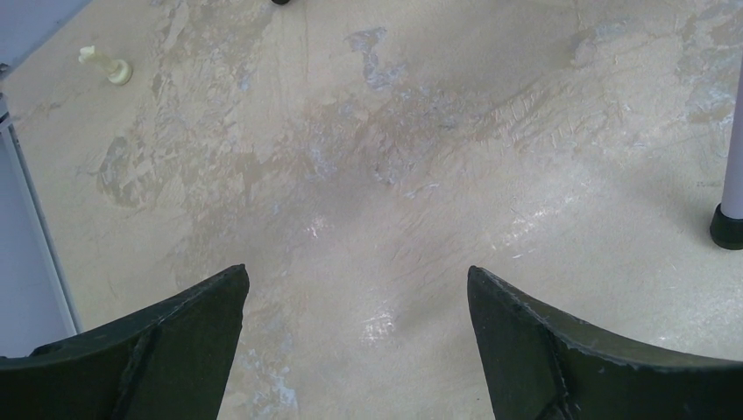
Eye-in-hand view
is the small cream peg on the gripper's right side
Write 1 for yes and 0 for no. 0
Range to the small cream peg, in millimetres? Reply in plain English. It's about 345 millimetres away.
